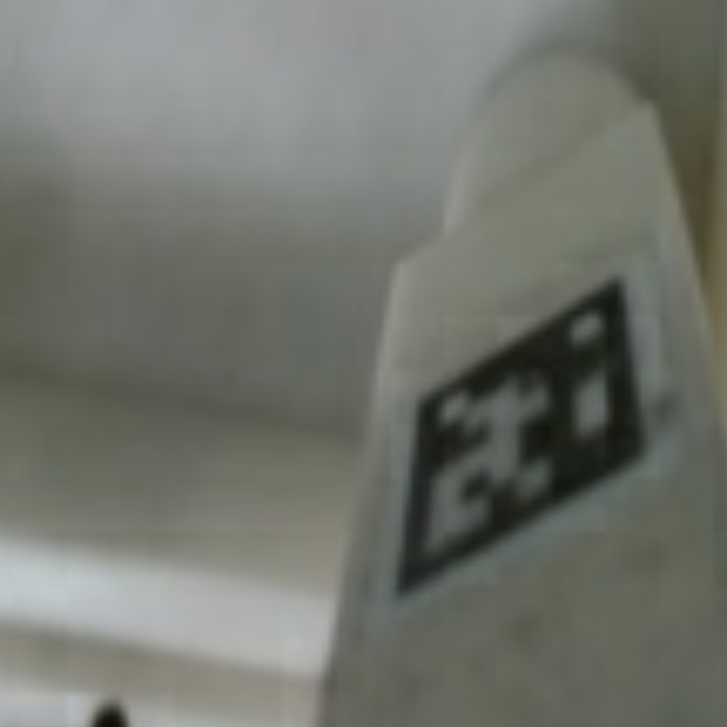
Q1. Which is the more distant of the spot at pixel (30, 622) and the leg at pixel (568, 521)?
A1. The more distant is the spot at pixel (30, 622).

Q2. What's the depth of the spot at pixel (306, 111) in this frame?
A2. Maybe 14.5cm.

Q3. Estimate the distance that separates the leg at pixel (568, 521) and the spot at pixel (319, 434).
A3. Roughly 8.1cm.

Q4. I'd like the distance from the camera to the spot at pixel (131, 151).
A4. 15.0cm or so.

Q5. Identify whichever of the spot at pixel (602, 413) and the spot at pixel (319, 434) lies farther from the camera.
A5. The spot at pixel (319, 434) is the more distant one.

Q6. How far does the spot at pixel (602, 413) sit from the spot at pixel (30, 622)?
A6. Roughly 8.5cm.

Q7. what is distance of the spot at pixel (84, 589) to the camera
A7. Roughly 13.9cm.

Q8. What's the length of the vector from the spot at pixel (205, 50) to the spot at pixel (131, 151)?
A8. I'd say 1.3cm.

